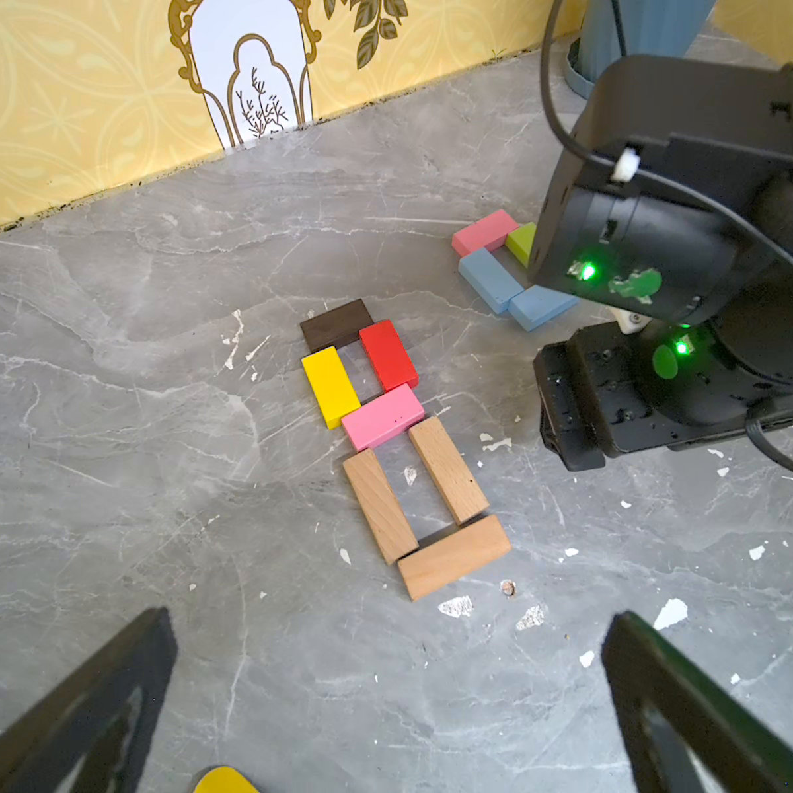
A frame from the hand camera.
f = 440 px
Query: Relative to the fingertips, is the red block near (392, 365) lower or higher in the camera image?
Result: higher
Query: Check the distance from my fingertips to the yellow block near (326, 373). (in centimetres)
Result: 27.7
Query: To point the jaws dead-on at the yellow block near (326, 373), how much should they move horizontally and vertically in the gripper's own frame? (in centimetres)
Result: left by 4.4, then down by 6.9
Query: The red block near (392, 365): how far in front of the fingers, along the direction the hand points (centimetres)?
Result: 26.8
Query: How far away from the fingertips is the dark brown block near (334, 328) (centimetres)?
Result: 30.6
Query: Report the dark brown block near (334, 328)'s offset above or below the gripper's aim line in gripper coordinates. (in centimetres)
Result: down by 4.6
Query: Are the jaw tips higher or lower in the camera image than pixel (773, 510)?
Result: lower
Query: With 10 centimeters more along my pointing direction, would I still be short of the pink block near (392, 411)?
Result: yes
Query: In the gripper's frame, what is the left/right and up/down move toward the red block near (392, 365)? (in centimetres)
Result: right by 1.0, then down by 6.4
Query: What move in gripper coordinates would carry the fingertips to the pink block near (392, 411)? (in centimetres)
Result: right by 0.9, then down by 8.5, then forward by 23.4
